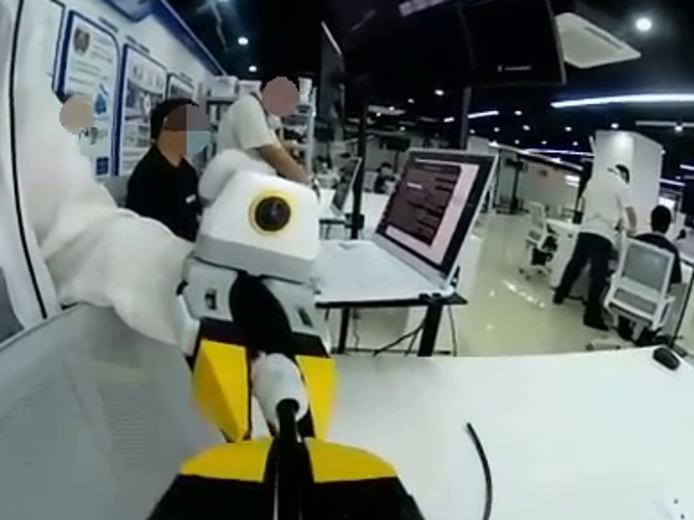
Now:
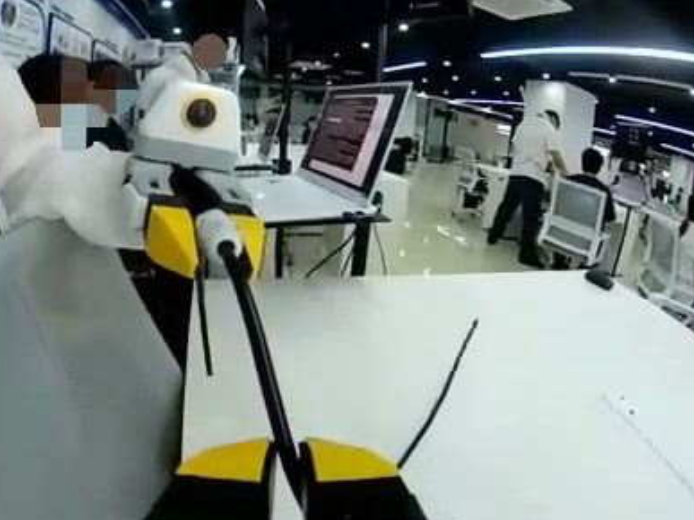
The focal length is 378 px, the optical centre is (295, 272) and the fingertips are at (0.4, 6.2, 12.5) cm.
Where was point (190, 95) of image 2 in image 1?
[261, 192]
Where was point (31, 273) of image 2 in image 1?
[77, 363]
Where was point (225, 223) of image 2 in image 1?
[288, 373]
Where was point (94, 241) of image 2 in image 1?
[146, 333]
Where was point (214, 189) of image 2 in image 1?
[282, 307]
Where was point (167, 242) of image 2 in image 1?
[213, 394]
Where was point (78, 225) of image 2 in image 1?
[129, 317]
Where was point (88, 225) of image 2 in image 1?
[140, 318]
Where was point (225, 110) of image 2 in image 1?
[300, 211]
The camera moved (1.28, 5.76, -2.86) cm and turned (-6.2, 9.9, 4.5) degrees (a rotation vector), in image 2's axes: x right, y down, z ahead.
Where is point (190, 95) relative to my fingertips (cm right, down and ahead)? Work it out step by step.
Same point in image 1: (261, 192)
Lens distortion: too large to triangulate
Depth ≈ 25.1 cm
Right of the camera ≈ -7.7 cm
Down from the camera ≈ -13.1 cm
Offset = (right, down, depth) - fingertips = (-7.7, -13.1, 25.1) - (0.4, 6.2, 12.5) = (-8.1, -19.3, 12.6) cm
Would the fingertips close on that exact spot? no
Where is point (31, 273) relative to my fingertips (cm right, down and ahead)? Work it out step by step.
Same point in image 1: (77, 363)
Lens distortion: too large to triangulate
Depth ≈ 25.4 cm
Right of the camera ≈ -21.5 cm
Down from the camera ≈ 0.1 cm
Offset = (right, down, depth) - fingertips = (-21.5, 0.1, 25.4) - (0.4, 6.2, 12.5) = (-21.9, -6.1, 12.9) cm
Would the fingertips close on that exact spot? no
